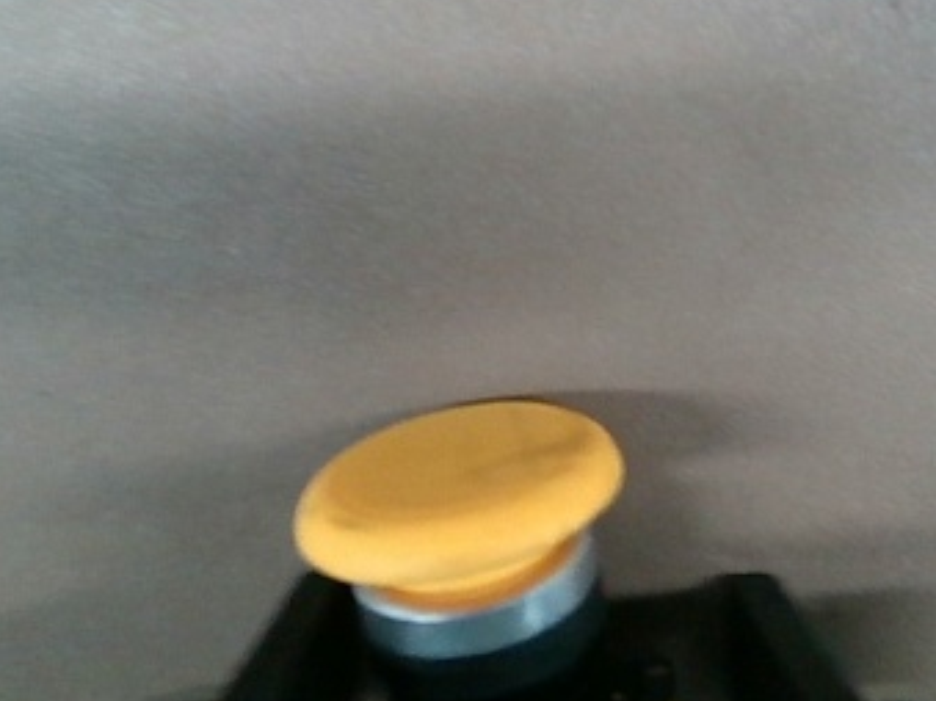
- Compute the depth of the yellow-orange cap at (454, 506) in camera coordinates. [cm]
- 12.1 cm
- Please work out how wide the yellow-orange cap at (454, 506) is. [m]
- 0.038 m
